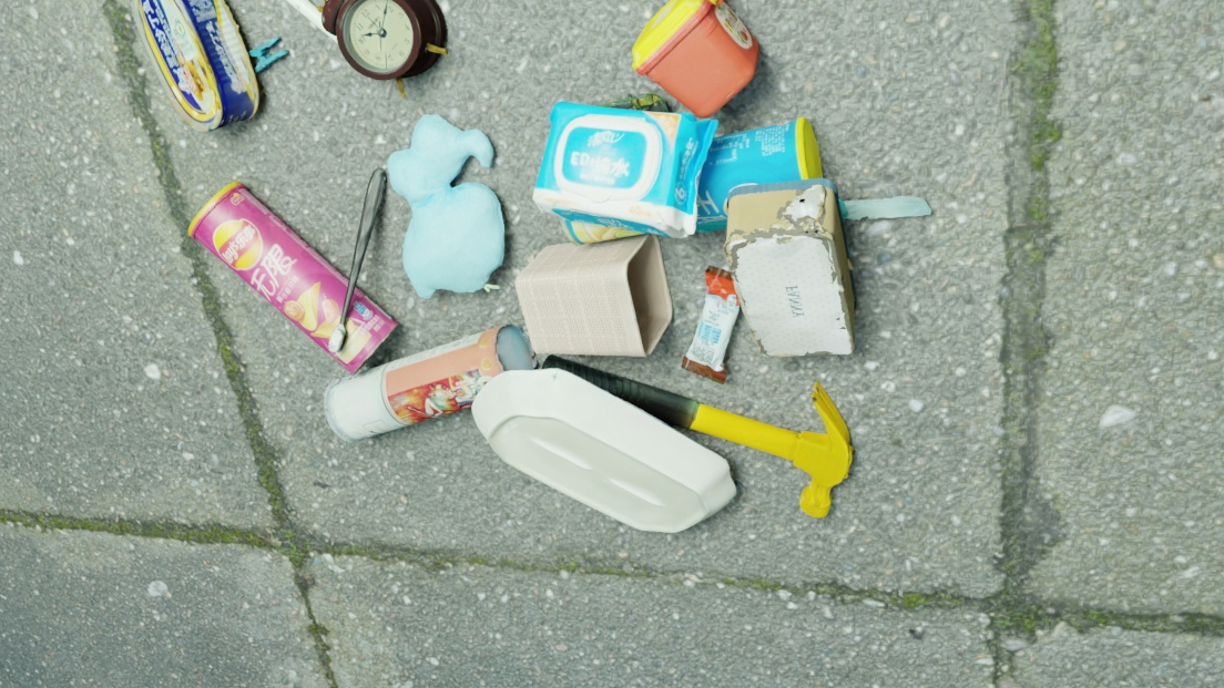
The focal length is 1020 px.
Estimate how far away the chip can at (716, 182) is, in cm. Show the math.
Edge pixels: (576, 243), (809, 121)
Physical size across the view ≈ 21.7 cm
Apparent size = √((809 - 576)² + (243 - 121)²) = 263 px
Distance from the camera = focal length · physical size / apparent size = 1020 · 21.7 / 263 = 84.2 cm
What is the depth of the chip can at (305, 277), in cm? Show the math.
Edge pixels: (207, 201), (374, 350)
Physical size across the view ≈ 22.0 cm
Apparent size = √((374 - 207)² + (350 - 201)²) = 224 px
Distance from the camera = focal length · physical size / apparent size = 1020 · 22.0 / 224 = 100.2 cm
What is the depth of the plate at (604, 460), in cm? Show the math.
Edge pixels: (482, 387), (719, 511)
Physical size across the view ≈ 25.2 cm
Apparent size = √((719 - 482)² + (511 - 387)²) = 267 px
Distance from the camera = focal length · physical size / apparent size = 1020 · 25.2 / 267 = 96.3 cm
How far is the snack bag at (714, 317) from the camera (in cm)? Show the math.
Edge pixels: (728, 271), (701, 376)
Physical size across the view ≈ 9.7 cm
Apparent size = √((728 - 701)² + (376 - 271)²) = 108 px
Distance from the camera = focal length · physical size / apparent size = 1020 · 9.7 / 108 = 91.6 cm
